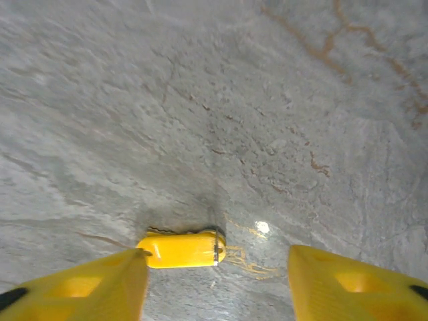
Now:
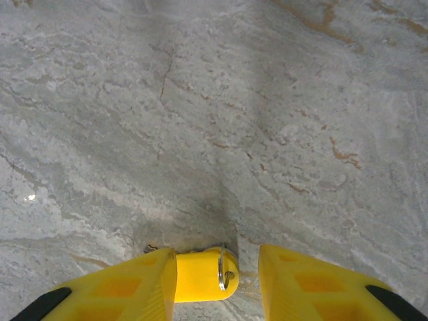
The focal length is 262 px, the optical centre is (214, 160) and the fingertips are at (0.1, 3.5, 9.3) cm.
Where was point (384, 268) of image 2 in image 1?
[331, 244]
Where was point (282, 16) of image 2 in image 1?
[287, 38]
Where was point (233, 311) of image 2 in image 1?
[218, 271]
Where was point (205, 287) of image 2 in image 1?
[197, 258]
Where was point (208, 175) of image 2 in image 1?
[205, 175]
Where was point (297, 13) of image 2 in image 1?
[301, 38]
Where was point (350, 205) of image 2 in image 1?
[316, 202]
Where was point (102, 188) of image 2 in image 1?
[105, 180]
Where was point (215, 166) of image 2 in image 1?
[212, 168]
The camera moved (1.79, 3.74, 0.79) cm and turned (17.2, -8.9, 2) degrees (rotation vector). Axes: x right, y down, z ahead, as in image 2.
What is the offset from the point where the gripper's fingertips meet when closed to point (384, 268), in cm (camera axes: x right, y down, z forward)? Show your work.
Same point in image 1: (331, 244)
Lens distortion: small
Without the rotation = (331, 244) rotated by (-17.2, 8.9, -2) degrees = (416, 352)
Disparity in y = 352 - 268 = 84 px
Pixels from centre = 352 - 160 = 192 px
Depth = (focal length * move down - pixels from centre * move ahead) / disparity = (262 * 3.74 - 192 * 0.79) / 84 = (979.88 - 151.68) / 84 = 828.2 / 84 = 9.9 cm
Right of the camera = (x - centre x) * depth / focal length = (384 - 214) * 9.9 / 262 = 6.4 cm
Down from the camera = (y - centre y) * depth / focal length = (268 - 160) * 9.9 / 262 = 4.1 cm
From the fingertips = (right, down, depth) - fingertips = (6.4, 4.1, 9.9) - (0.1, 3.5, 9.3) = (6.3, 0.6, 0.6) cm
Would the fingertips close on that exact spot? no
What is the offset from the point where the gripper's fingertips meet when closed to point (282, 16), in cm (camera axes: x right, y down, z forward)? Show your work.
Same point in image 1: (287, 38)
Lens distortion: small
Without the rotation = (287, 38) rotated by (-17.2, 8.9, -2) degrees = (322, 118)
Disparity in y = 118 - 16 = 102 px
Pixels from centre = 118 - 160 = -42 px
Depth = (focal length * move down - pixels from centre * move ahead) / disparity = (262 * 3.74 - (-42) * 0.79) / 102 = (979.88 - (-33.18)) / 102 = 1013.06 / 102 = 9.9 cm
Right of the camera = (x - centre x) * depth / focal length = (282 - 214) * 9.9 / 262 = 2.6 cm
Down from the camera = (y - centre y) * depth / focal length = (16 - 160) * 9.9 / 262 = -5.4 cm
From the fingertips = (right, down, depth) - fingertips = (2.6, -5.4, 9.9) - (0.1, 3.5, 9.3) = (2.5, -8.9, 0.6) cm
Would the fingertips close on that exact spot? no
